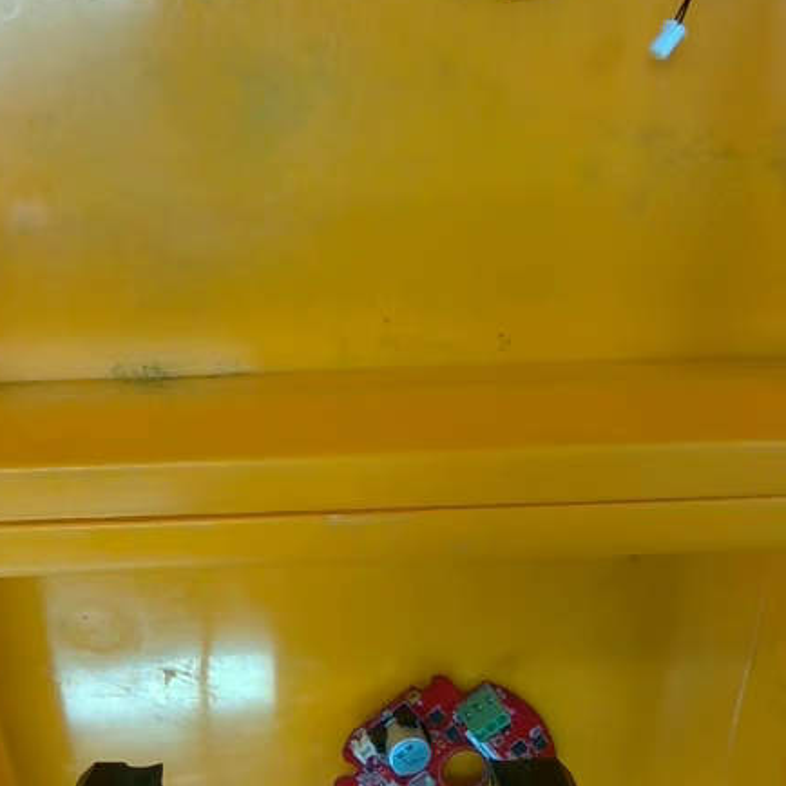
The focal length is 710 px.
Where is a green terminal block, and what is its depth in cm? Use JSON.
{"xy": [486, 710], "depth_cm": 27.1}
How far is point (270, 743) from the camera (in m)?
0.289
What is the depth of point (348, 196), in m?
0.215
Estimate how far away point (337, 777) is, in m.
0.295
